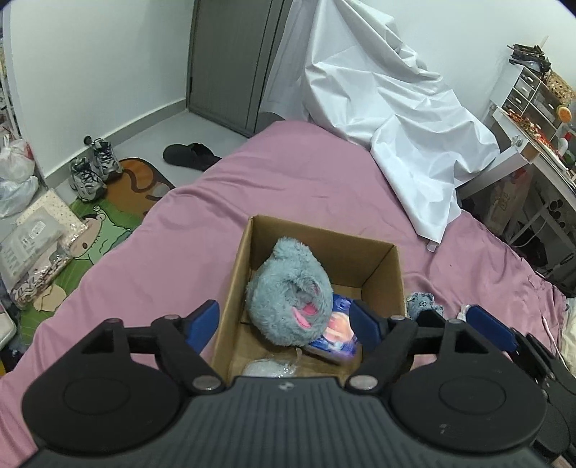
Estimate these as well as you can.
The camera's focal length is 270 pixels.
The real-world distance between the small grey-blue soft toy at (423,302) and the blue tissue pack at (338,334) is approximately 5.9 inches.
Looking at pixel (264,80) and the small grey-blue soft toy at (423,302), what sits nearer the lens is the small grey-blue soft toy at (423,302).
Looking at the white sheet at (396,126) and the grey plush toy at (288,298), the one further back is the white sheet.
The image puts the cardboard box at (381,273) at a depth of 11.1 inches.
The difference in camera distance, pixel (248,116) minus pixel (388,252), is 38.2 inches.
The distance separating the white sheet at (396,126) and the grey plush toy at (288,298) is roughly 21.0 inches.
